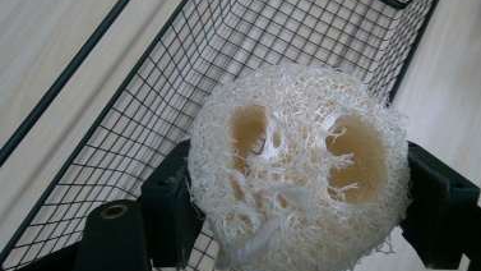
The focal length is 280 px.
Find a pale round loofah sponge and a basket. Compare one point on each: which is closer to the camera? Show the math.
Pale round loofah sponge: at (303, 202), depth ≈ 7.2 cm
Basket: at (241, 26), depth ≈ 26.0 cm
Depths: 7.2 < 26.0
Closer: pale round loofah sponge
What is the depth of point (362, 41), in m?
0.267
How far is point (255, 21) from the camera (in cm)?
26.2
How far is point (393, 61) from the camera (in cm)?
22.5
